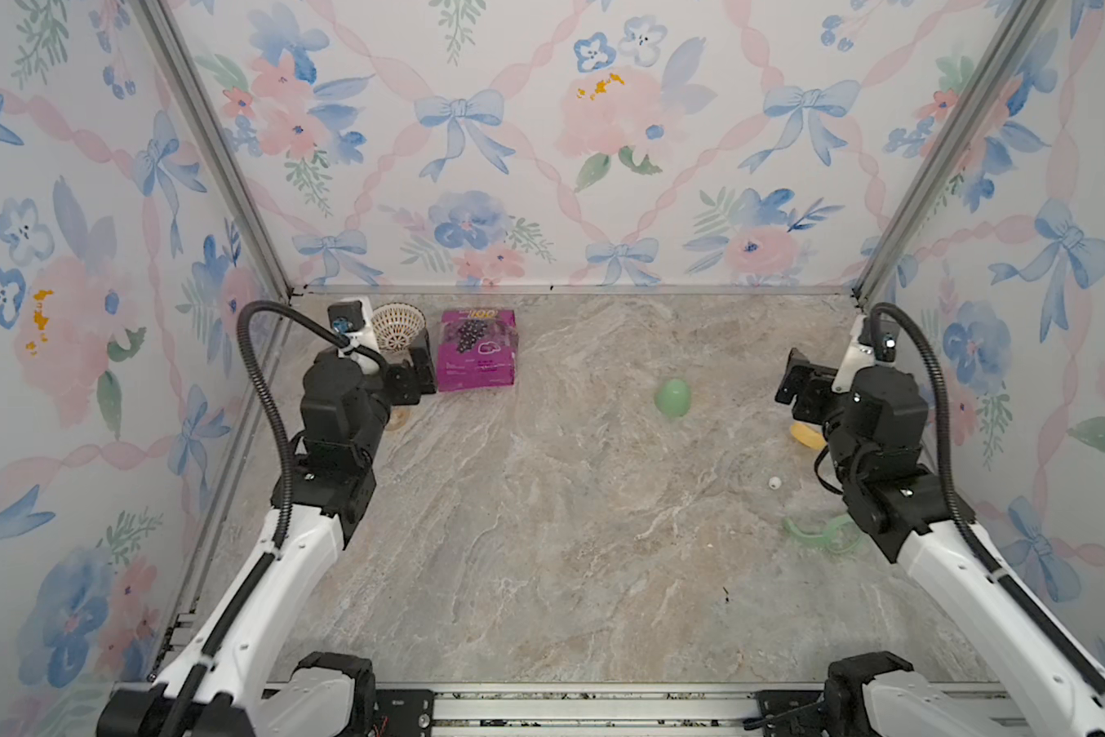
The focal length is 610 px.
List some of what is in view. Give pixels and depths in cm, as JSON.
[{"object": "purple snack box", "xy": [477, 348], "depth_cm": 105.7}, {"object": "green bottle cap", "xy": [673, 397], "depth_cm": 104.4}]
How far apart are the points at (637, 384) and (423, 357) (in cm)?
49.6
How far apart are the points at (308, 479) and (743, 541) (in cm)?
63.9
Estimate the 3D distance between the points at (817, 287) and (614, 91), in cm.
62.6
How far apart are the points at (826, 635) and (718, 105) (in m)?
0.803
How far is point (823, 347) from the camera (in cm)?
115.3
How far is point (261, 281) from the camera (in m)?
1.207
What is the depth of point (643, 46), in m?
0.911
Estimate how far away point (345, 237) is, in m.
1.177
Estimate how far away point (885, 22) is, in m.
0.878
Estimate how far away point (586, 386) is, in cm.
109.1
